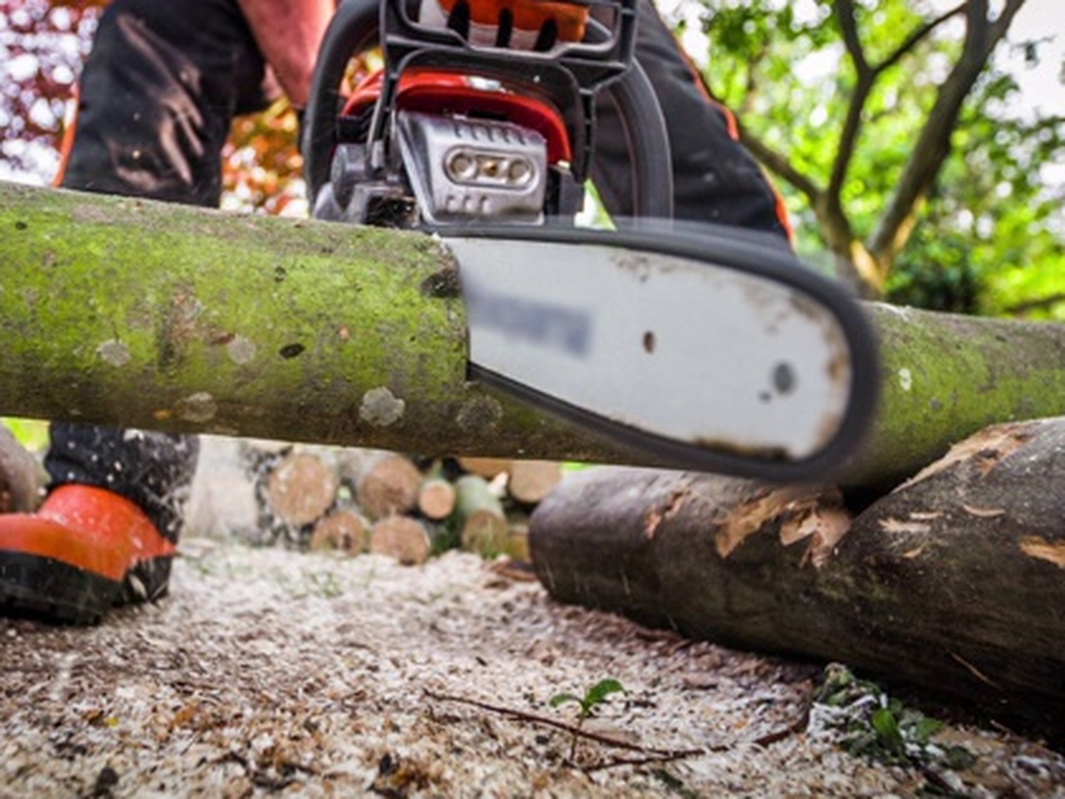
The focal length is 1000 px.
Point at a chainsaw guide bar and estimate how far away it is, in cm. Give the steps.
Position in the image: (674, 345)
Edge pixels: (436, 233), (871, 400)
Span in pixels = sqrt((871 - 436)^2 + (400 - 233)^2) = 466 px
True span ≈ 24.8 cm
Distance from the camera = focal length * true span / span in pixels = 1000 * 24.8 / 466 = 53.2 cm
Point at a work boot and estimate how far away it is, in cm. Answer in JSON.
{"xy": [61, 560], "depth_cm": 96.2}
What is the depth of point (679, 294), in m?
0.532
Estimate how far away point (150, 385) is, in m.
0.645
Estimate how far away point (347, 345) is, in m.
0.662
